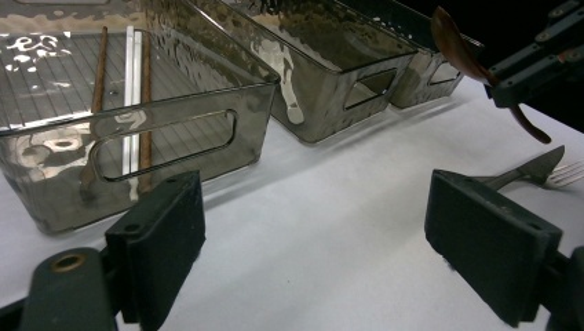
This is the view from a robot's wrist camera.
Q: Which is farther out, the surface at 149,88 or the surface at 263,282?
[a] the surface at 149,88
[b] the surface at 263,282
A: a
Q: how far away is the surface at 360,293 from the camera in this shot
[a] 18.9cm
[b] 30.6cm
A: a
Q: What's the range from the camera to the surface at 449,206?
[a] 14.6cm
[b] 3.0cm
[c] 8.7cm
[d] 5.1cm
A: c
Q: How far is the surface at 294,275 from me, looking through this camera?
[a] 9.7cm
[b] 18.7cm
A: b
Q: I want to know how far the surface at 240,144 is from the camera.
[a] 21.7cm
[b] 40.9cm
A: a
